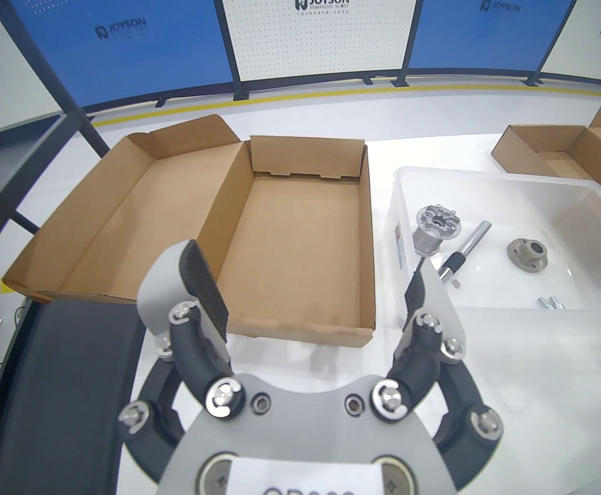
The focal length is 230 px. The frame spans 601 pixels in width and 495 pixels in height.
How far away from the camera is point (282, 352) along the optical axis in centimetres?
26.9

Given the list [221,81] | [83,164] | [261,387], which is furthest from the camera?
[221,81]

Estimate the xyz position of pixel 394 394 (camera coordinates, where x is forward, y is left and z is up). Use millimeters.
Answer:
(59, -27, -39)

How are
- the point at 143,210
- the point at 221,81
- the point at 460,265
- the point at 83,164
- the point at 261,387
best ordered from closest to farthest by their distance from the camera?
1. the point at 261,387
2. the point at 460,265
3. the point at 143,210
4. the point at 83,164
5. the point at 221,81

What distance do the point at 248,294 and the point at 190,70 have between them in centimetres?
181.9

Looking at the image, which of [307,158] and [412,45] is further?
[412,45]

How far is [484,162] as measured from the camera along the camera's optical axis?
1.401 ft

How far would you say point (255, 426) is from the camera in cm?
5.7

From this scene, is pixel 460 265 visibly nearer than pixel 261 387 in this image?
No

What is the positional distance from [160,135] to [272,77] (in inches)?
61.07

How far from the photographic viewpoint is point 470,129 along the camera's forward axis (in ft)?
4.472

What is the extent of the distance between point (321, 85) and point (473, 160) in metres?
1.695

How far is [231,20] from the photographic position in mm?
1267

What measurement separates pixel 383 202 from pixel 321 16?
1.671 meters

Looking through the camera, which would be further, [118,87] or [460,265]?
[118,87]

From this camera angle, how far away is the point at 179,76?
1457 mm

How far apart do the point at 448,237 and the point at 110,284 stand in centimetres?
44.3

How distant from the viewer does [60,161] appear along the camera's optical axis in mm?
1376

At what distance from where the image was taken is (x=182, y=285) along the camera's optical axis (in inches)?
3.52

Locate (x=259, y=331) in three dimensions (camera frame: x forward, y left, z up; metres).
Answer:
(0.248, 0.039, -0.090)

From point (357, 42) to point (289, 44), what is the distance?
46.8 cm

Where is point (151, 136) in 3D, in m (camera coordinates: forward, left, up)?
(0.411, 0.272, 0.216)

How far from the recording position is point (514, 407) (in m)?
0.218
